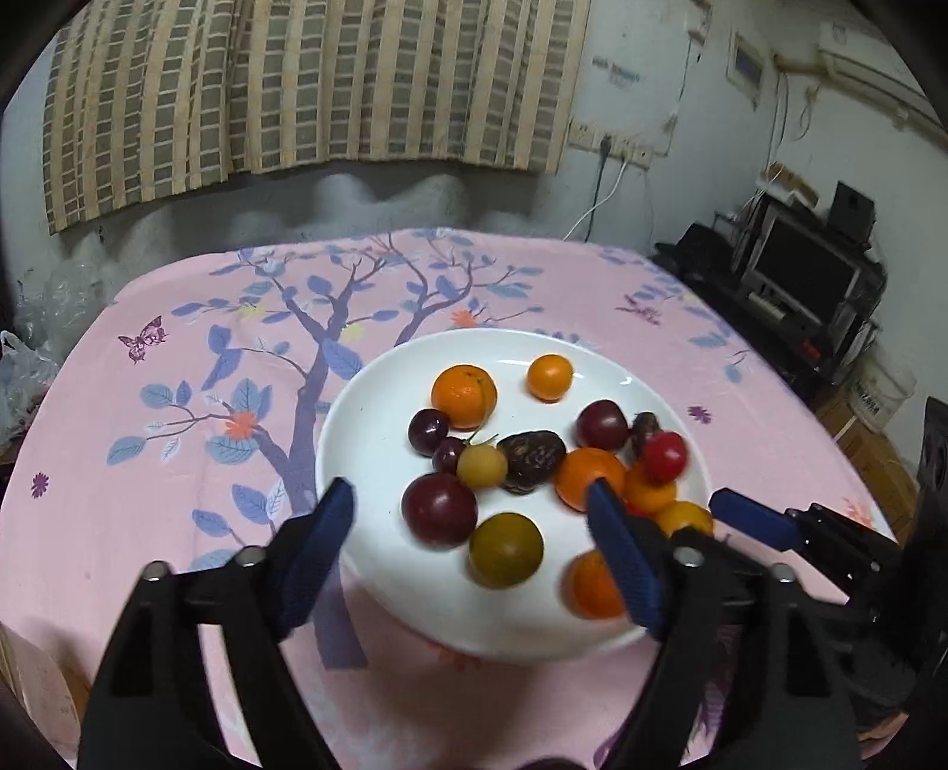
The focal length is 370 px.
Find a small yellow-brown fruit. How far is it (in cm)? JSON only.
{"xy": [481, 467], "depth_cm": 19.0}
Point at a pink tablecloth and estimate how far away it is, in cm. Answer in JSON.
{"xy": [178, 356], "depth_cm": 26.1}
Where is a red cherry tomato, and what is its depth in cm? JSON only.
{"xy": [665, 455], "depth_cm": 17.8}
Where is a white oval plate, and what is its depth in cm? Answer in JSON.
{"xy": [368, 409], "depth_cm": 23.9}
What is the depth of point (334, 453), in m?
0.200
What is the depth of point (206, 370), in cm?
25.6
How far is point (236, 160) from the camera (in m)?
0.547
